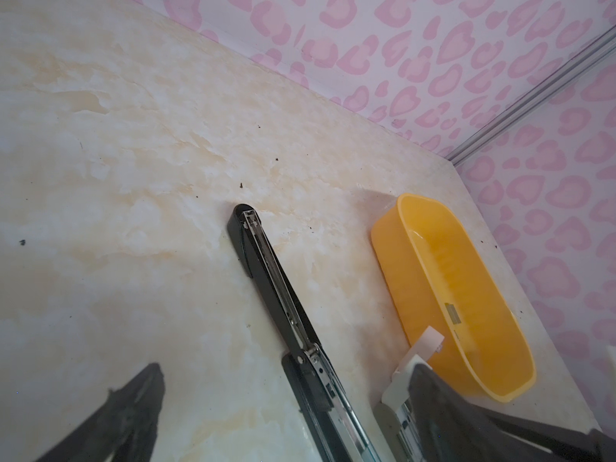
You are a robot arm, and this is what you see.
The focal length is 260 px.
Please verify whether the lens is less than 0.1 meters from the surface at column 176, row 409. nope
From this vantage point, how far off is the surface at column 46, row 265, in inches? Its depth is about 6.4 inches.
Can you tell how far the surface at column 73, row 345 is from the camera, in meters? Roughly 0.154 meters.
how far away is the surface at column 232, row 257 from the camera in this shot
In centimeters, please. Maybe 25.1 centimeters.
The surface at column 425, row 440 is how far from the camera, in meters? Roughly 0.089 meters.
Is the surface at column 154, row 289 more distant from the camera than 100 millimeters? yep
